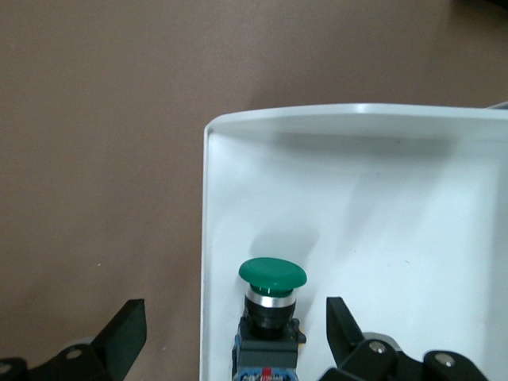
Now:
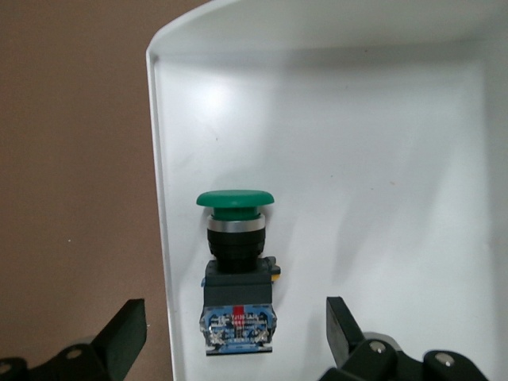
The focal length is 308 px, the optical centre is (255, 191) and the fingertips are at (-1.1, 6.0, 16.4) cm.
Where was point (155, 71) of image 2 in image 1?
[209, 142]
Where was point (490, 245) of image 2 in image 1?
[485, 323]
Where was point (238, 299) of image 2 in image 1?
[267, 362]
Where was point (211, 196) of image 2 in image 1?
[254, 272]
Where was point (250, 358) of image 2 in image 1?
out of view
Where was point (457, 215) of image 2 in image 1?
[460, 293]
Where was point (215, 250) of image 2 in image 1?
[251, 317]
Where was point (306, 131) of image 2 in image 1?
[337, 209]
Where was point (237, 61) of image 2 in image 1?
[283, 140]
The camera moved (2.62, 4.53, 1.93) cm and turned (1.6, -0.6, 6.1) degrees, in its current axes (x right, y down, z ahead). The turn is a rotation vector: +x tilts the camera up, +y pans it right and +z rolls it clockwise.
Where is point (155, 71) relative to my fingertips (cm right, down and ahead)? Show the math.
Match in image 1: (209, 142)
Lens distortion: small
Corrected for the turn = (209, 142) rotated by (-1.6, 0.6, -6.1) degrees = (208, 156)
Shift in y = 156 - 71 = 85 px
Pixels from centre = 156 - 191 = -35 px
Depth = (focal length * move down - pixels from centre * move ahead) / shift = (308 * 4.53 - (-35) * 1.93) / 85 = (1395.24 - (-67.55)) / 85 = 1462.79 / 85 = 17.2 cm
Right of the camera = (x - centre x) * depth / focal length = (155 - 255) * 17.2 / 308 = -5.6 cm
Down from the camera = (y - centre y) * depth / focal length = (71 - 191) * 17.2 / 308 = -6.7 cm
Offset = (right, down, depth) - fingertips = (-5.6, -6.7, 17.2) - (-1.1, 6.0, 16.4) = (-4.5, -12.7, 0.8) cm
If I closed now, would that point be between the fingertips? no
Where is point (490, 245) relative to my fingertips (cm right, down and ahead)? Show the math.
Match in image 1: (485, 323)
Lens distortion: small
Corrected for the turn = (485, 323) rotated by (-1.6, 0.6, -6.1) degrees = (506, 308)
Shift in y = 308 - 245 = 63 px
Pixels from centre = 308 - 191 = 117 px
Depth = (focal length * move down - pixels from centre * move ahead) / shift = (308 * 4.53 - 117 * 1.93) / 63 = (1395.24 - 225.81) / 63 = 1169.43 / 63 = 18.6 cm
Right of the camera = (x - centre x) * depth / focal length = (490 - 255) * 18.6 / 308 = 14.2 cm
Down from the camera = (y - centre y) * depth / focal length = (245 - 191) * 18.6 / 308 = 3.3 cm
Offset = (right, down, depth) - fingertips = (14.2, 3.3, 18.6) - (-1.1, 6.0, 16.4) = (15.3, -2.7, 2.2) cm
If I closed now, would that point be between the fingertips? no
